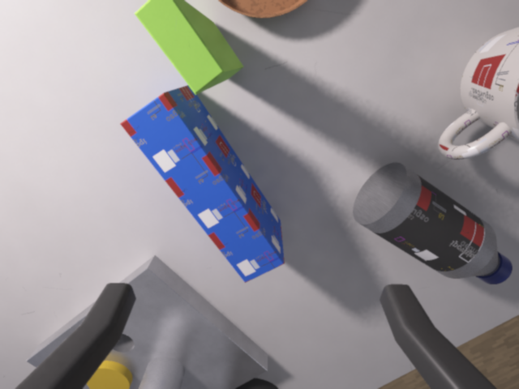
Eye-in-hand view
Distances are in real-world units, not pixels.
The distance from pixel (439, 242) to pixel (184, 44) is 9.0 inches.
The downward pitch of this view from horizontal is 66°.
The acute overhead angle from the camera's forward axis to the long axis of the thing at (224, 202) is 34°.
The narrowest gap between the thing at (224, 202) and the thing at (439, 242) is 2.6 inches.
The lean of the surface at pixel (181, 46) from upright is 90°.
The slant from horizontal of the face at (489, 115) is 83°.
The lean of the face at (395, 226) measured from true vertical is 70°.
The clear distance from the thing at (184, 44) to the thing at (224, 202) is 1.1 inches.
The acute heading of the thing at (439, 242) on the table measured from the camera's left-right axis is 32°.
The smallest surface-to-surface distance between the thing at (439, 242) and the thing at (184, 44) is 5.8 inches.
